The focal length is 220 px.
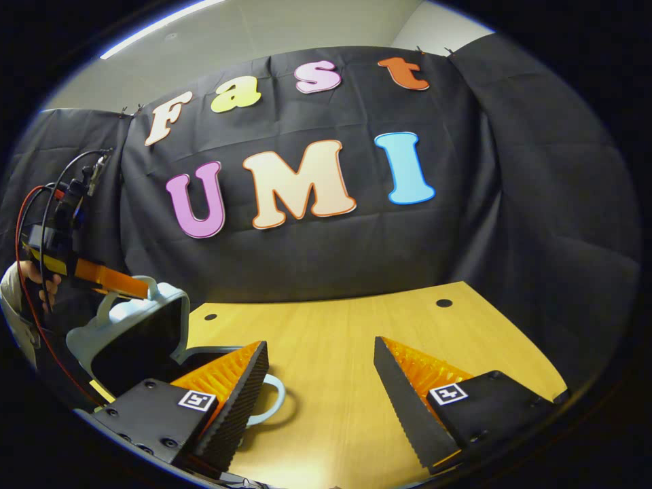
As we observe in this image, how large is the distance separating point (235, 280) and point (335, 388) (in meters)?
0.608

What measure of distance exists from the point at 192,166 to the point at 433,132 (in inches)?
38.54

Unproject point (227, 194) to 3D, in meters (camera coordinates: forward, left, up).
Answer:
(0.730, 0.362, 0.213)

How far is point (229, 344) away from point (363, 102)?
108.1cm

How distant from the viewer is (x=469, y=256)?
2.535 ft

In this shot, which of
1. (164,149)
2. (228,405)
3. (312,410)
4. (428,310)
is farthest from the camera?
(164,149)

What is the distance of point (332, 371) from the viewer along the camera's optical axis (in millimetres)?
413

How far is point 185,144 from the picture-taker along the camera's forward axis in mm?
692

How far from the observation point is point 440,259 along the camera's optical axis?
0.764m

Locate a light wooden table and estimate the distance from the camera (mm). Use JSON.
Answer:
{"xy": [358, 339], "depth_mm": 528}

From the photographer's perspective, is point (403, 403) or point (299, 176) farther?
point (299, 176)

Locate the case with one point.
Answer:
(191, 354)

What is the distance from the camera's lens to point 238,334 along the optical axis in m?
0.595

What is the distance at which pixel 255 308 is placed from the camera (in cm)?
77.0

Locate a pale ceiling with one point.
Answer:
(263, 27)

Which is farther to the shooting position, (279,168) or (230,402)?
(279,168)

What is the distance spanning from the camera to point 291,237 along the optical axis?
0.761 metres

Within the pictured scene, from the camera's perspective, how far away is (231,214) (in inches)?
29.25

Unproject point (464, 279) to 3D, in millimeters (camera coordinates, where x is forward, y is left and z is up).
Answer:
(785, -598, -164)

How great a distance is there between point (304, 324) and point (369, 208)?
1.613 ft
